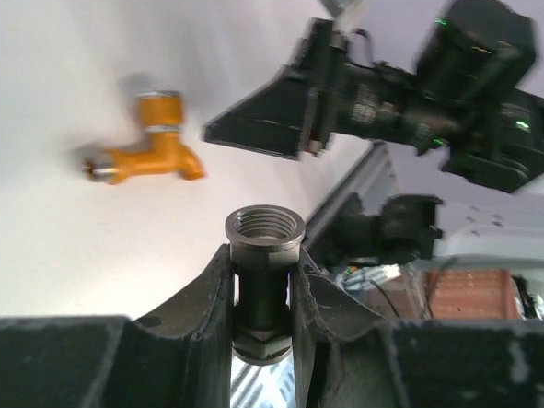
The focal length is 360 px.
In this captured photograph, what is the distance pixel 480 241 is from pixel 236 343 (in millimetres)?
406

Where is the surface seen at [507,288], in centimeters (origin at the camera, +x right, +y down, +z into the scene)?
(51.5, 18.5, 77.7)

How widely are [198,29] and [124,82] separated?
0.121 meters

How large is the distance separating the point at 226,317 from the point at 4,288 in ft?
0.637

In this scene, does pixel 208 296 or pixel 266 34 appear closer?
pixel 208 296

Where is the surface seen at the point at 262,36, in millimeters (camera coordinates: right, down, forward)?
(-12, -218, 468)

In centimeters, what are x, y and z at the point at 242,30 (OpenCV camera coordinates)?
(-3.6, -21.0, 43.5)

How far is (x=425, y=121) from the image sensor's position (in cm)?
29.3

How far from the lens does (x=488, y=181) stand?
0.301 m

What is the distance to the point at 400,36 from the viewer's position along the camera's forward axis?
660 millimetres

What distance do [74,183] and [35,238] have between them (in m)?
0.046

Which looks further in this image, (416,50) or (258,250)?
(416,50)

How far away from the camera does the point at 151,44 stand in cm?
32.5

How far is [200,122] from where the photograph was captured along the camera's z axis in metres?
0.363

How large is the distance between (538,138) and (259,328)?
0.292 m

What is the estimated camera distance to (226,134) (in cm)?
28.2

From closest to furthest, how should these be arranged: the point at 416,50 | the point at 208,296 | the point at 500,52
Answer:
the point at 208,296, the point at 500,52, the point at 416,50

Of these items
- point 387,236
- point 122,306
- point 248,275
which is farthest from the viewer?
point 387,236

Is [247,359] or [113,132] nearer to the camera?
[247,359]

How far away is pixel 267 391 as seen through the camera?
1.284ft

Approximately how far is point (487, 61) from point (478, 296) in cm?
72.5

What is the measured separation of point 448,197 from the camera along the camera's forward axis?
2.532 feet

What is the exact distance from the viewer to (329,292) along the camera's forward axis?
0.094 metres
